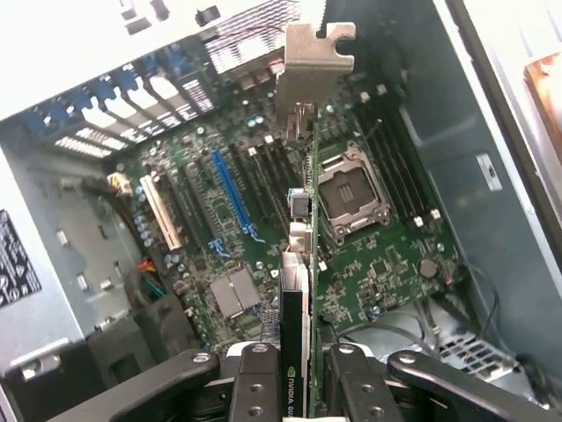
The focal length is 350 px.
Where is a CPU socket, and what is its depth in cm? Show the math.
Pixel: (354, 202)
Edges: (334, 157), (364, 226)
Span in pixels = sqrt((364 - 334)^2 + (226 - 157)^2) = 75 px
Actual span: about 8.4 cm
Distance from the camera = focal length * actual span / span in pixels = 350 * 8.4 / 75 = 39.2 cm
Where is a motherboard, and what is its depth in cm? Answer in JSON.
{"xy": [207, 186], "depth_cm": 38.9}
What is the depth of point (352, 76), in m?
0.385
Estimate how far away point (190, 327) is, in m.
0.365
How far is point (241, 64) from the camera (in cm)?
35.1
